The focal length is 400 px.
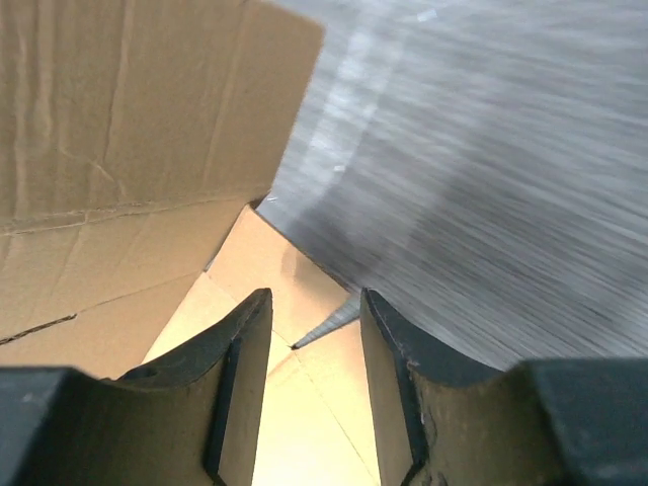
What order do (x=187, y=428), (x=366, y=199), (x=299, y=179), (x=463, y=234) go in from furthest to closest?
(x=299, y=179) > (x=366, y=199) > (x=463, y=234) > (x=187, y=428)

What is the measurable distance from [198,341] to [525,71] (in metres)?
0.123

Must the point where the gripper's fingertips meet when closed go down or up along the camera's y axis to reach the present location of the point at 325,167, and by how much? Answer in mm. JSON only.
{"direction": "up", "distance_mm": 53}

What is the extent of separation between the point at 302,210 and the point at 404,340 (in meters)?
0.105

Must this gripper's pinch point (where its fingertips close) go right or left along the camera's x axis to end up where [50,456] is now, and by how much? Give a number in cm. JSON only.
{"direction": "left", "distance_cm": 2.1}

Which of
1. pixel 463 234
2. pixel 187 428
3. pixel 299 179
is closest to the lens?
pixel 187 428

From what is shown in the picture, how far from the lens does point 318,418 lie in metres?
0.199

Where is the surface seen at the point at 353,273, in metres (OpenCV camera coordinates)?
(0.015, 0.011, 0.173)

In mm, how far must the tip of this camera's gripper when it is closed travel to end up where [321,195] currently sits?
50

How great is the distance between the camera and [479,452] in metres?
0.046

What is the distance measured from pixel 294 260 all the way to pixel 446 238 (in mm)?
72

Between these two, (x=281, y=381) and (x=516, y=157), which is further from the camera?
(x=281, y=381)

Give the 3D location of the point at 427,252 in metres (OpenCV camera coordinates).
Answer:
(0.041, 0.002, 0.151)

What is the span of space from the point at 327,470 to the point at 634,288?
159 millimetres

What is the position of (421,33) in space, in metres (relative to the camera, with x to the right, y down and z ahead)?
(0.037, -0.076, 0.140)

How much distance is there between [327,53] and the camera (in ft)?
0.539

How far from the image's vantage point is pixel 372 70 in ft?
0.503

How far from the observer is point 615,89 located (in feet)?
0.359

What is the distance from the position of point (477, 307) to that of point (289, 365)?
0.341 feet

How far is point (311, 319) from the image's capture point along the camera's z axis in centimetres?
19.1

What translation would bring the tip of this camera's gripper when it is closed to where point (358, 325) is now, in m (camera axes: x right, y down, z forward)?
(0.020, 0.016, 0.026)

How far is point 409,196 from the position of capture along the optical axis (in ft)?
0.499

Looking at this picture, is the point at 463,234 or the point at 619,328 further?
the point at 463,234

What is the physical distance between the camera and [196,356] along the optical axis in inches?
3.30

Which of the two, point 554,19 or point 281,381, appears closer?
point 554,19

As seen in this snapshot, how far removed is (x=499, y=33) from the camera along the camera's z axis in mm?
125

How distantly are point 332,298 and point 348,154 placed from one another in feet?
0.211
